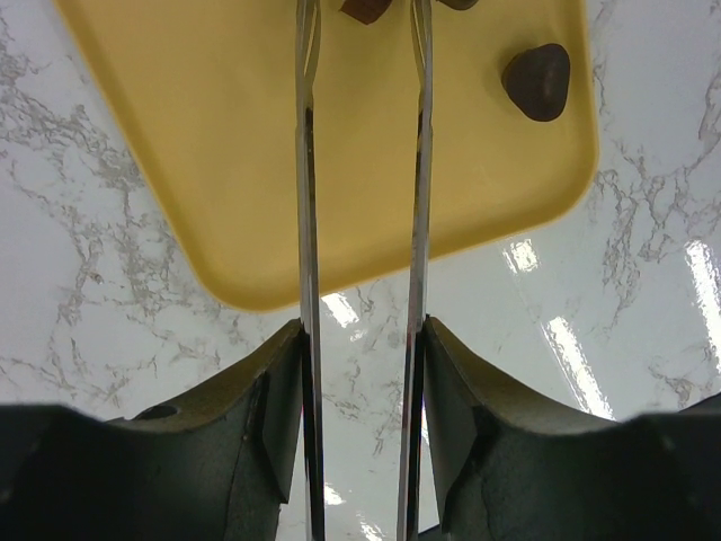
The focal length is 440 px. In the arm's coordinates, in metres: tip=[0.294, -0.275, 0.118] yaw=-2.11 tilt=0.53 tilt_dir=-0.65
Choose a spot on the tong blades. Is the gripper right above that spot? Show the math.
Tong blades: at (306, 225)
Going straight down, the gripper lands at: (351, 242)
Offset right in the image ≈ -0.024 m
Offset up in the image ≈ 0.011 m
Image right, in the arm's axes = (cos(yaw), sin(yaw)) = (cos(-2.11), sin(-2.11)) = (-0.513, -0.858)
Image up, in the arm's axes = (-sin(yaw), cos(yaw)) = (0.858, -0.513)
Move = offset right × image right + offset up × image up = -0.024 × (-0.513, -0.858) + 0.011 × (0.858, -0.513) = (0.022, 0.015) m
Goal = tip + move = (0.294, -0.275) + (0.022, 0.015) = (0.316, -0.260) m
Distance to move = √(0.022² + 0.015²) = 0.027 m
Lined up (within 0.02 m)? 0.027 ≥ 0.02, so no
